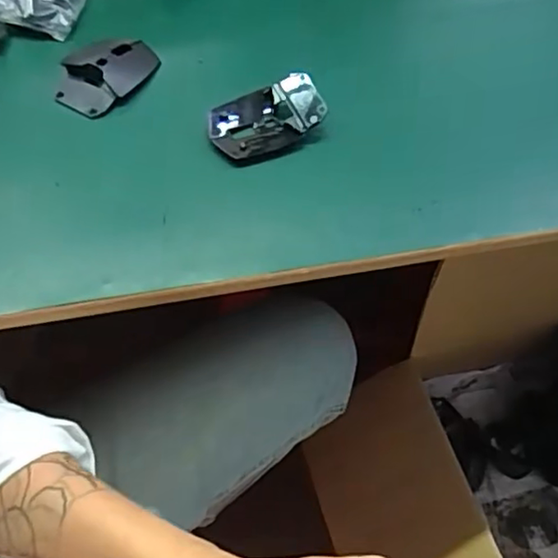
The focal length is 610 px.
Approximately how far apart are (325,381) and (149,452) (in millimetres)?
184

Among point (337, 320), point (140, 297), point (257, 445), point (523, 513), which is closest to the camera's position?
point (140, 297)

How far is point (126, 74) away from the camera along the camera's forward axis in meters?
0.451

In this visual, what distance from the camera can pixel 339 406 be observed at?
0.628 meters

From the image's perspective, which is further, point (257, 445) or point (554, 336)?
point (554, 336)

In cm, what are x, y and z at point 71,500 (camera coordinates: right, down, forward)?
(-10.2, 10.8, 29.8)

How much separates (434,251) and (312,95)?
141mm

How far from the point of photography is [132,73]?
45.3 cm

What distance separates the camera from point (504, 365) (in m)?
0.883

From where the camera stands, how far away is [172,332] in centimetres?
56.8

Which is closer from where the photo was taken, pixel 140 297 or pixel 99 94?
pixel 140 297

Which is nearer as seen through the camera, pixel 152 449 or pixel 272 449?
pixel 152 449

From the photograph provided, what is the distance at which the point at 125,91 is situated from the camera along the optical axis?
1.468 ft

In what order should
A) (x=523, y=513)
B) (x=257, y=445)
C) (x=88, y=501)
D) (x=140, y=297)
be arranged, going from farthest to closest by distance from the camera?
(x=523, y=513) → (x=257, y=445) → (x=140, y=297) → (x=88, y=501)

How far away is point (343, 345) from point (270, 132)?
261 millimetres

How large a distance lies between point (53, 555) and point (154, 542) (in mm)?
65

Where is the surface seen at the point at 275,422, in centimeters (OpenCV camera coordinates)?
(-0.3, 13.3, 56.6)

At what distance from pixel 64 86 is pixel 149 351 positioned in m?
0.232

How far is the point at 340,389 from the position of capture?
24.27 inches

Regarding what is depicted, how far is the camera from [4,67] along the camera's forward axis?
1.471ft

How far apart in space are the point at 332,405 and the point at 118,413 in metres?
0.221

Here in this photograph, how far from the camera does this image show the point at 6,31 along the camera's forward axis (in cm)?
47.3

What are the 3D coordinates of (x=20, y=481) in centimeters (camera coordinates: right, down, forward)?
(-13.4, 10.5, 31.6)
